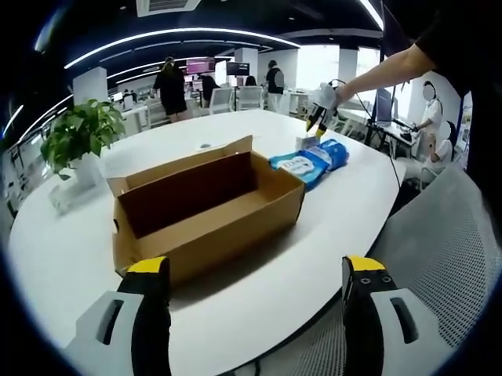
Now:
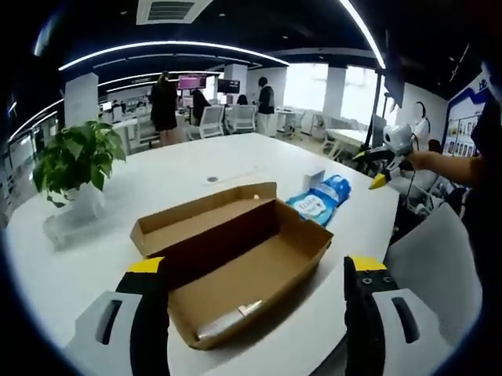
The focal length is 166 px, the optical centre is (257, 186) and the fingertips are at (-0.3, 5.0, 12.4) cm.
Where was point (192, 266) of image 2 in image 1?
[162, 213]
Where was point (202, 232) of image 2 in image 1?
[170, 175]
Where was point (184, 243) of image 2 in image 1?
[154, 186]
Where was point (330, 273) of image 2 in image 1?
[310, 234]
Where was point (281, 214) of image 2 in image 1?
[256, 165]
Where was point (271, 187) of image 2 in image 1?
[247, 141]
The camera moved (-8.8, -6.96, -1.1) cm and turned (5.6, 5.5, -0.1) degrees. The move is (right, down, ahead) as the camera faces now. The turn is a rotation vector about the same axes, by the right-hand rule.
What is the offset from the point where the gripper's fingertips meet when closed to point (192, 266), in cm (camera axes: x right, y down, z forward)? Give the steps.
Match in image 1: (162, 213)
Lens distortion: too large to triangulate
Estimated depth: about 26.0 cm
Right of the camera: about -11.7 cm
Down from the camera: about 14.6 cm
Offset = (right, down, depth) - fingertips = (-11.7, 14.6, 26.0) - (-0.3, 5.0, 12.4) = (-11.4, 9.6, 13.6) cm
Between the fingers? no
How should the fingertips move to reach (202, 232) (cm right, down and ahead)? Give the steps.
Match in image 1: (170, 175)
Lens distortion: too large to triangulate
Estimated depth: about 25.8 cm
Right of the camera: about -9.0 cm
Down from the camera: about 7.6 cm
Offset = (right, down, depth) - fingertips = (-9.0, 7.6, 25.8) - (-0.3, 5.0, 12.4) = (-8.7, 2.6, 13.4) cm
Between the fingers? no
